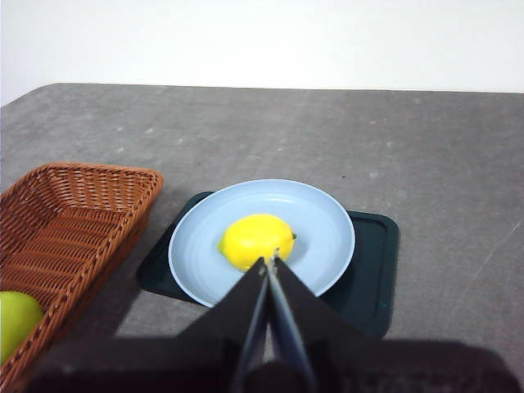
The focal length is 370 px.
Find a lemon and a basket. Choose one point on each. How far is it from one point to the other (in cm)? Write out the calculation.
Lemon: pixel (254, 237), depth: about 35.9 cm
Basket: pixel (74, 219), depth: about 48.2 cm
Difference in the image plane: about 23.9 cm
Depth difference = 48.2 - 35.9 = 12.3 cm
Straight-line distance = sqrt(difference in the image plane^2 + depth difference^2) = sqrt(23.9^2 + 12.3^2) = 26.9 cm
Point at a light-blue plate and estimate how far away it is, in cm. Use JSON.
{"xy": [319, 258], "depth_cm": 39.2}
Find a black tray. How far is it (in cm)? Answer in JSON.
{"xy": [361, 296], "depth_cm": 35.7}
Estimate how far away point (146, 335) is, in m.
0.353
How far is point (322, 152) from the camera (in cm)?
57.0
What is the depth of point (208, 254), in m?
0.410
